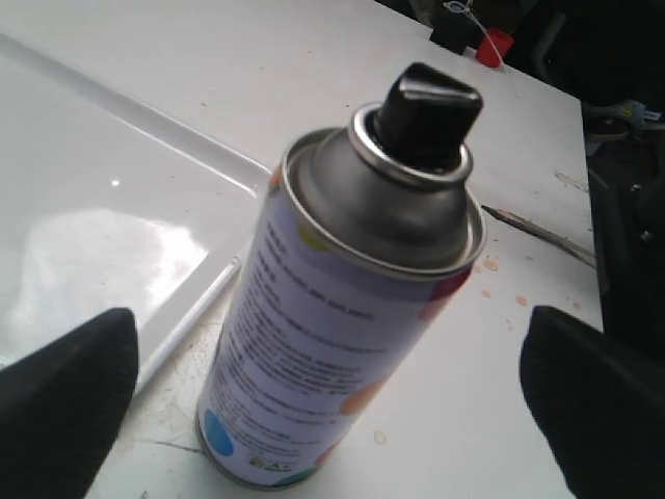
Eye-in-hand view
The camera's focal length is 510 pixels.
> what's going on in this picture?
a spray can with a black nozzle stands on a white surface next to a pale, shiny panel or tray, with a pencil-like stick lying behind it.
> How far away from the viewer does the spot at (131, 358) sit? (Unit: m)
0.101
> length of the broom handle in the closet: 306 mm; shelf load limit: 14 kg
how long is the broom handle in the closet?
the broom handle is 306 mm long.
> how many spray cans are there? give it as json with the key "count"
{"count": 1}
> Give me the depth of the can at pixel (343, 323). (Unit: m)
0.125
